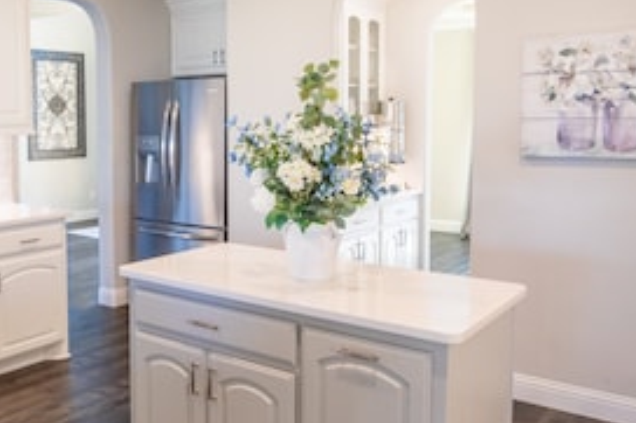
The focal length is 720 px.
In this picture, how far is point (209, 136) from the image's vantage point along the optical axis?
4659mm

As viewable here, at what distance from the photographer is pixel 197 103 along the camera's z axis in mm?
4670

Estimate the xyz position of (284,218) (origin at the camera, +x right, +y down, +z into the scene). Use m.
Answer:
(-0.12, 0.02, 2.33)

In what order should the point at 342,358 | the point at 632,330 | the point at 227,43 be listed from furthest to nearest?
1. the point at 227,43
2. the point at 632,330
3. the point at 342,358

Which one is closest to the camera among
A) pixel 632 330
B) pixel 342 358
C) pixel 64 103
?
pixel 342 358

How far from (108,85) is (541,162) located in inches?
114

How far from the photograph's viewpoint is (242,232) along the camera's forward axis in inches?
181

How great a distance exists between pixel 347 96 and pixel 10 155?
2146mm

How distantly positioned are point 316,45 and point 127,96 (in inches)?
63.2

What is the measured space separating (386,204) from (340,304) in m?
2.83

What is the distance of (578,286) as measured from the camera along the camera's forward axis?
364cm

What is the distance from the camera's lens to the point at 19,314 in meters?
3.69

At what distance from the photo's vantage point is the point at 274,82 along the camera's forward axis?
172 inches

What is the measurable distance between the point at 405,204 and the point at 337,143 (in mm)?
2984

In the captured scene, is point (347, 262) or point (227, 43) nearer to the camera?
point (347, 262)

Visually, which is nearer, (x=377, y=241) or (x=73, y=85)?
(x=377, y=241)

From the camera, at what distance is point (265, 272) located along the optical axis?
251 cm

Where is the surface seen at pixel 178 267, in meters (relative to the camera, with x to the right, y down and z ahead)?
(-0.50, 0.20, 2.52)

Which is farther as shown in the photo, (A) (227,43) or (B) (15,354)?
(A) (227,43)

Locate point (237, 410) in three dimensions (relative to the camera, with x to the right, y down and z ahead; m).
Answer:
(-0.26, 0.62, 2.30)

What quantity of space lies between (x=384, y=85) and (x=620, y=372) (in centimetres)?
252

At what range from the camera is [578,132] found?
352 cm

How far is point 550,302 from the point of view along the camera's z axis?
370 cm
